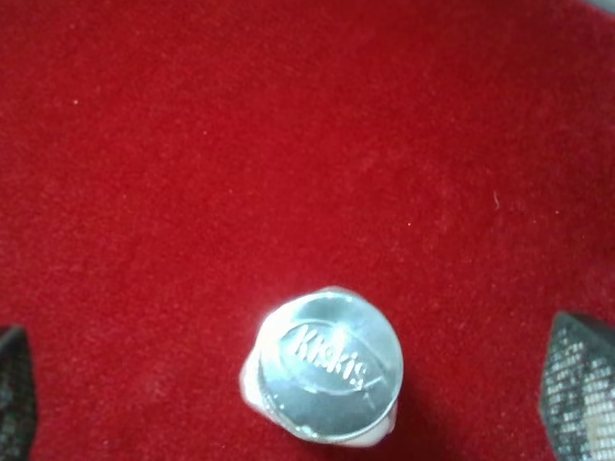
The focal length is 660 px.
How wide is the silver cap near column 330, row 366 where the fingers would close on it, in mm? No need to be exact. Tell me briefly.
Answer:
I'd estimate 30 mm.
